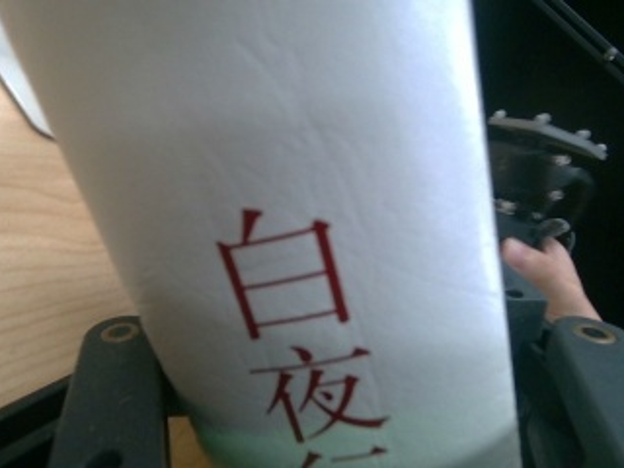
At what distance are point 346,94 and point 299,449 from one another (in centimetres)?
5.2

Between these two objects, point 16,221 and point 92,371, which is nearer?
point 92,371

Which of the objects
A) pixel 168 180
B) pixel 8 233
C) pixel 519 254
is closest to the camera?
pixel 168 180

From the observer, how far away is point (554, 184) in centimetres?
25.9

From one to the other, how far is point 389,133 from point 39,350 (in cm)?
14.6

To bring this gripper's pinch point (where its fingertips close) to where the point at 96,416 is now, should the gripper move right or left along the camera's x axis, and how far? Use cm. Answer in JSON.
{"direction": "left", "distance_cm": 3.0}

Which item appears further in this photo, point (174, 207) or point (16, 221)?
point (16, 221)

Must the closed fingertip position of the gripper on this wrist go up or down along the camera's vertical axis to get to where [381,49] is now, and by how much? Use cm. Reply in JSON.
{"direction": "up", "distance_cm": 2.7}

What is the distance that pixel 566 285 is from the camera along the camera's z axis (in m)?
0.25

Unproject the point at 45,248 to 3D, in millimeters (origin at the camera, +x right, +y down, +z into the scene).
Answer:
(-109, 6, 165)

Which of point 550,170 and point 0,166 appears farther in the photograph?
point 550,170

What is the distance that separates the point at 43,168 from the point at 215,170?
18.7cm

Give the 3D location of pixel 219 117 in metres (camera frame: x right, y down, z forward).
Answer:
(-0.010, -0.012, 0.045)

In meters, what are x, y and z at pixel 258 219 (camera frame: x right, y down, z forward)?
(-0.006, -0.002, 0.049)

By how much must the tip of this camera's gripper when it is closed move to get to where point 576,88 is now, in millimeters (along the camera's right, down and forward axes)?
(548, -311, 804)

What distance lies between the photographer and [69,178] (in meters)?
0.20

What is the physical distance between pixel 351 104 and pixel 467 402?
0.05 metres

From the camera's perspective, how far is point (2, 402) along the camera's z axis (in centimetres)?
12.0

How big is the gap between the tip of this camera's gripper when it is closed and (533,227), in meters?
0.20

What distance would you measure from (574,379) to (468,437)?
0.02 metres

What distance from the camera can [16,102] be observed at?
0.673ft

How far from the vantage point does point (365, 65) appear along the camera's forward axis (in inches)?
1.76

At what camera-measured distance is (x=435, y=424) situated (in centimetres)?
6.4

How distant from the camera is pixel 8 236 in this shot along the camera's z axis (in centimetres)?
15.6

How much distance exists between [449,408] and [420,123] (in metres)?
0.04

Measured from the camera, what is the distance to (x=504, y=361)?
0.06m

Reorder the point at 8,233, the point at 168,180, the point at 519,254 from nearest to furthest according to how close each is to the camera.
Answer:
1. the point at 168,180
2. the point at 8,233
3. the point at 519,254
